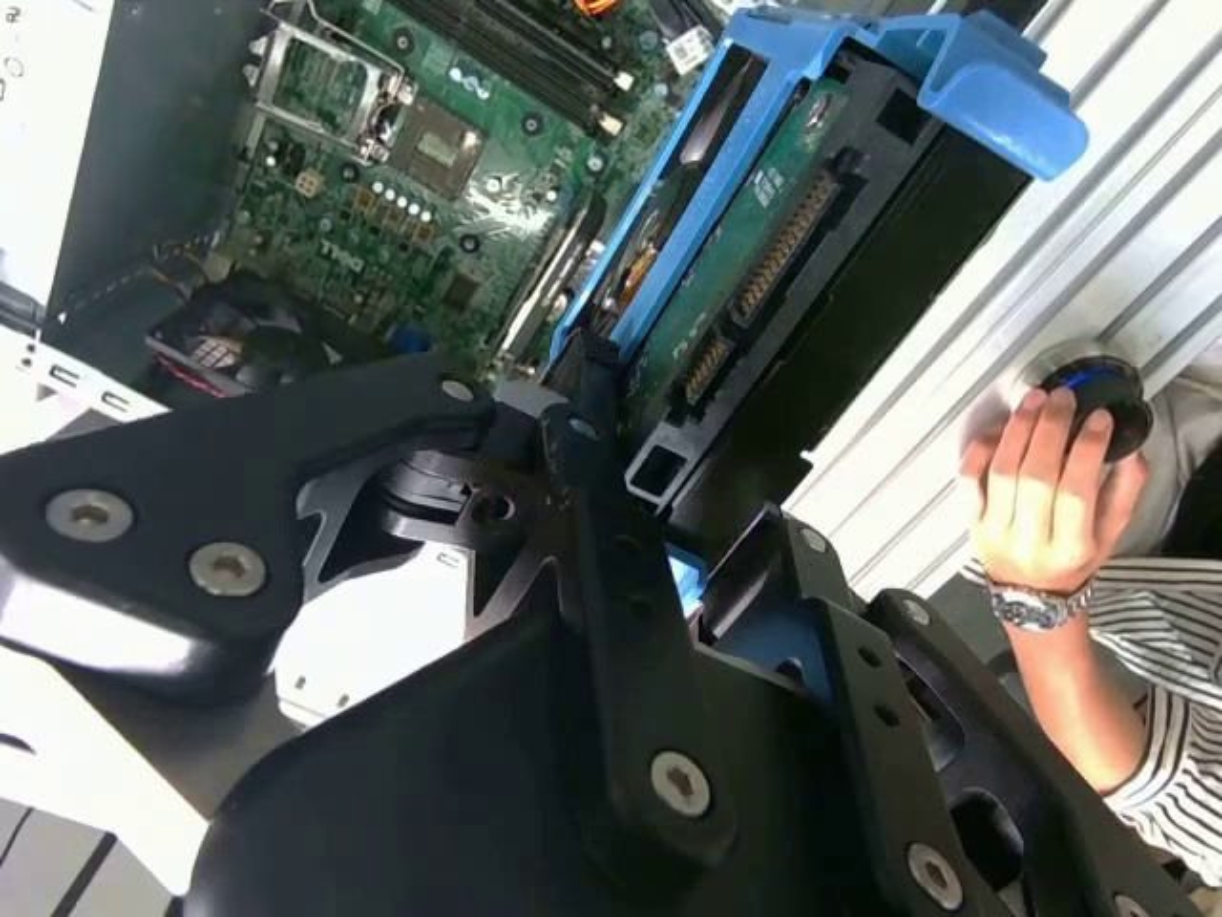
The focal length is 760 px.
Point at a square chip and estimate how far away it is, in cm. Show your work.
Pixel: (440, 148)
Edges: (402, 131), (472, 166)
Apparent size = √((472 − 402)² + (166 − 131)²) = 78 px
Actual size ≈ 4.0 cm
Depth = focal length × actual size ÷ apparent size = 760 × 4.0 ÷ 78 = 39.0 cm
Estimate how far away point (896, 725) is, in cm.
8.4
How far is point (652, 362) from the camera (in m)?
0.144
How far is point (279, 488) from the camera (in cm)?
7.8
